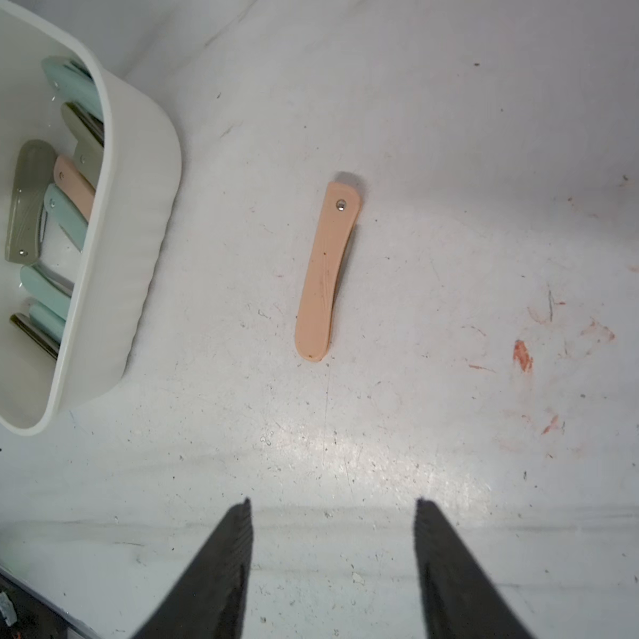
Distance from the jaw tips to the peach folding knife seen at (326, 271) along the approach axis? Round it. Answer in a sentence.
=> Only counting the approach direction, the peach folding knife seen at (326, 271) is forward of the fingertip plane by 5 in.
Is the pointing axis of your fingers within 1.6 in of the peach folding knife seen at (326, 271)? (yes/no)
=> yes
